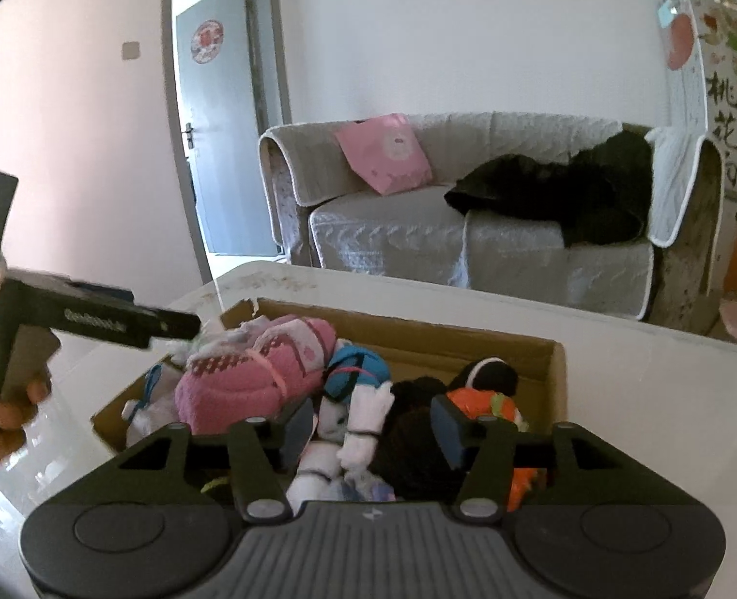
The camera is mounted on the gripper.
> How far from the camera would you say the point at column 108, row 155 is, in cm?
107.3
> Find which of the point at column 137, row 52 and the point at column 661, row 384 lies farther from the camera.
point at column 137, row 52
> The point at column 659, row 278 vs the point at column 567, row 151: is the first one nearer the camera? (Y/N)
Y
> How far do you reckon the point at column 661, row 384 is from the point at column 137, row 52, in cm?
185.0
